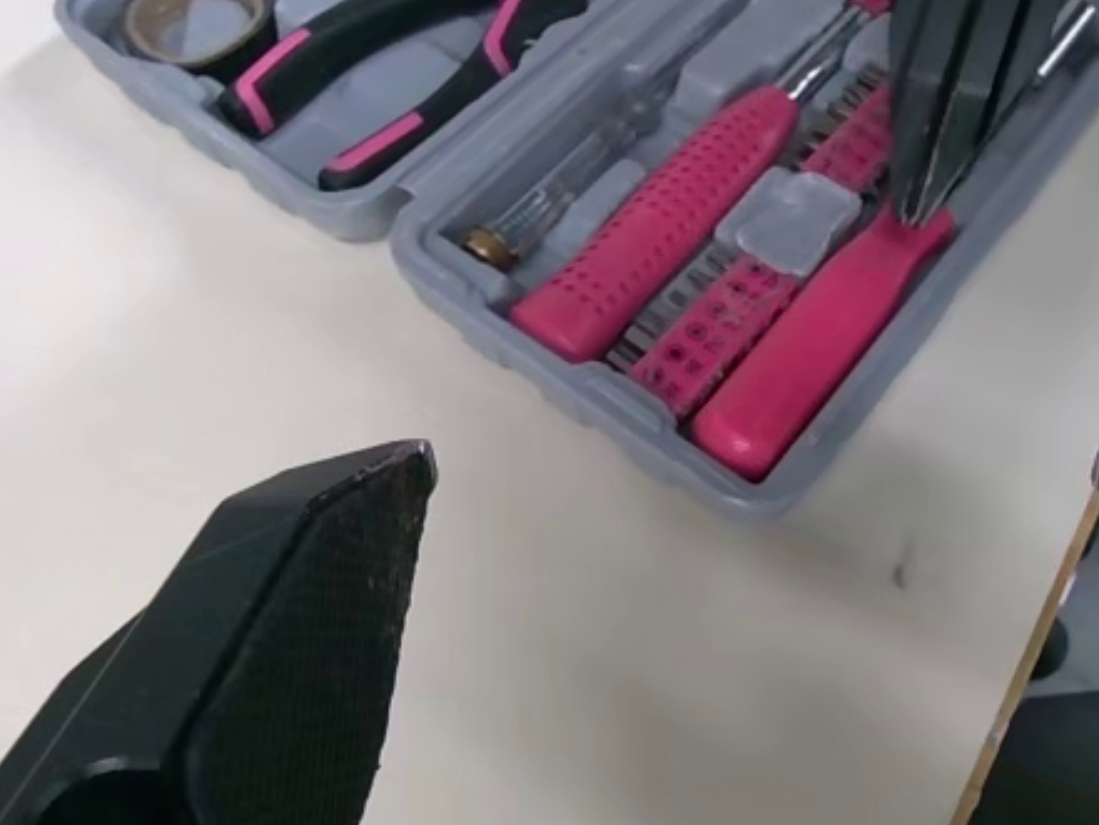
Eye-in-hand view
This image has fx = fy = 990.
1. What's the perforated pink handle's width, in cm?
2.3
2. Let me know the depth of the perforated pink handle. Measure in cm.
25.1
